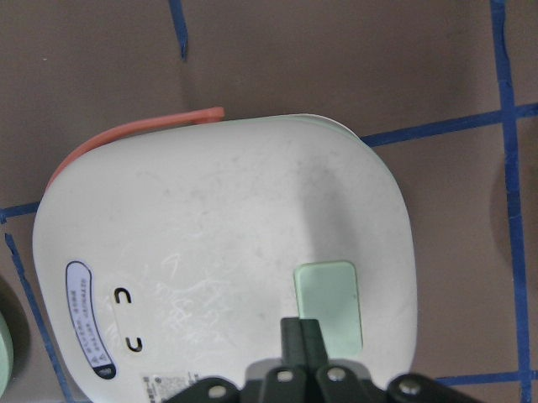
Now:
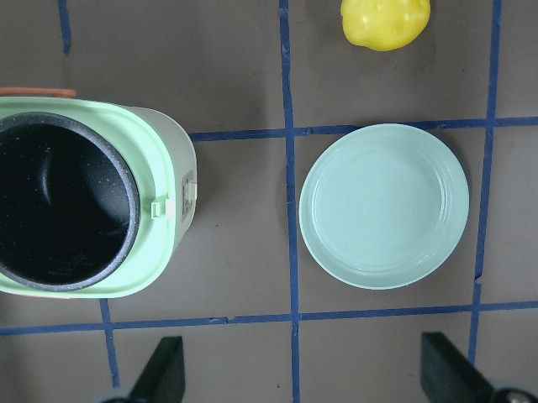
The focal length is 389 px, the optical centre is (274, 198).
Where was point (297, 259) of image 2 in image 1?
[526, 297]
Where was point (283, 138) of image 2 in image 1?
[499, 125]
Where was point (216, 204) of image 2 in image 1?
hidden
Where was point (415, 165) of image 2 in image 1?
out of view
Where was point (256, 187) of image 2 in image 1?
[460, 201]
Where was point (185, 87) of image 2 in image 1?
[346, 74]
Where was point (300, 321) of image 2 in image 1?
[533, 381]
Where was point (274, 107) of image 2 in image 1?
[482, 81]
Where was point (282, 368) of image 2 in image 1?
out of view
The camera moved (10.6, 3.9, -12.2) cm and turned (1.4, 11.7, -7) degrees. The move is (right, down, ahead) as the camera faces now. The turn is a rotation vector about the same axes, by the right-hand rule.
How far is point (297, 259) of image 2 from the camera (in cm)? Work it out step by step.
Same point in image 1: (526, 297)
Lens distortion: small
Without the rotation = (526, 297) rotated by (-1.4, -11.7, 7) degrees = (414, 320)
Disparity in x = 414 − 297 = 117 px
Pixels from centre = 414 − 274 = 140 px
Depth = (focal length × move right − pixels from centre × move ahead) ÷ disparity = (389 × 10.6 − 140 × (-12.2)) ÷ 117 = (4123.4 − (-1708)) ÷ 117 = 5831.4 ÷ 117 = 49.8 cm
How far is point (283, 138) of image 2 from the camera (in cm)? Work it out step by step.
Same point in image 1: (499, 125)
Lens distortion: small
Without the rotation = (499, 125) rotated by (-1.4, -11.7, 7) degrees = (408, 162)
Disparity in x = 408 − 283 = 125 px
Pixels from centre = 408 − 274 = 134 px
Depth = (focal length × move right − pixels from centre × move ahead) ÷ disparity = (389 × 10.6 − 134 × (-12.2)) ÷ 125 = (4123.4 − (-1634.8)) ÷ 125 = 5758.2 ÷ 125 = 46.1 cm
